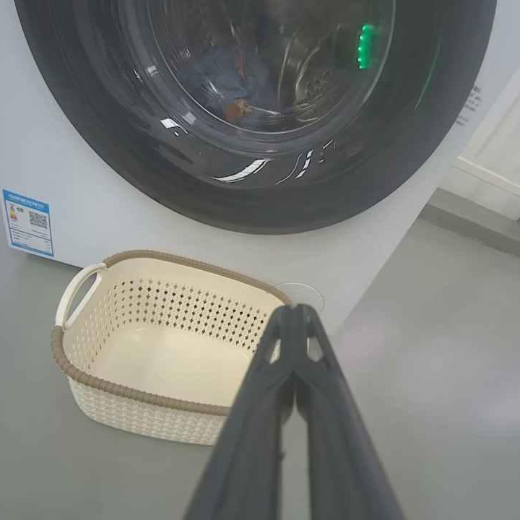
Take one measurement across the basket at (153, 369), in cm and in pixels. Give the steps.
Real size ≈ 23.6 cm
Edges: (134, 432), (188, 259)
Apparent size = √((188 − 134)² + (432 − 259)²) = 181 px
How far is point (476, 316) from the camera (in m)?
0.970
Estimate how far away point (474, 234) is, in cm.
142.3
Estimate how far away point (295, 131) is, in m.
0.475
